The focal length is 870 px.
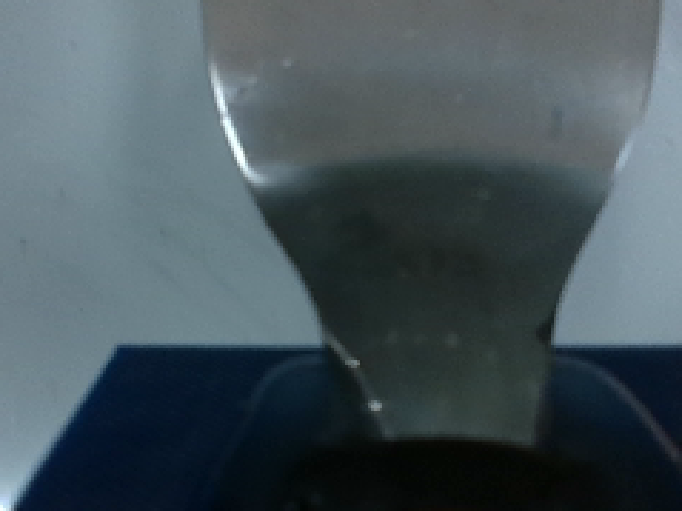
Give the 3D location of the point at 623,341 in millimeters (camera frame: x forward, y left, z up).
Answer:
(159, -51, -16)

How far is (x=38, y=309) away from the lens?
15.3 centimetres

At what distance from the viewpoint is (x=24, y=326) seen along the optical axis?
152 mm

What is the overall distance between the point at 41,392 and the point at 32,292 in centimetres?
1.8

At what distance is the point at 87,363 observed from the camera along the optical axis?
15.1 centimetres

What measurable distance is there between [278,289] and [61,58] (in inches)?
2.46

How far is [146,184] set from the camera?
16.2 cm

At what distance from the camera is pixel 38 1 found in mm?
174

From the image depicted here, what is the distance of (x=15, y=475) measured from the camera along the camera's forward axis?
14.4cm

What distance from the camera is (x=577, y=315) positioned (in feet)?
0.525

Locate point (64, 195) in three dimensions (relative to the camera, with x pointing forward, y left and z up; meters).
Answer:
(0.161, 0.051, 0.011)

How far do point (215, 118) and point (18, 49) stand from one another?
0.132 ft

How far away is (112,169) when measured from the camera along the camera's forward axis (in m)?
0.163

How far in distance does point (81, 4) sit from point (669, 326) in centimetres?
12.8

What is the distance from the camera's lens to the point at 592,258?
0.538ft

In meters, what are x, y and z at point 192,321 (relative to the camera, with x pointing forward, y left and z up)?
(0.154, 0.026, -0.012)

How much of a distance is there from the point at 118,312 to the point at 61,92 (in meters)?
0.045

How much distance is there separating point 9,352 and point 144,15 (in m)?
0.071
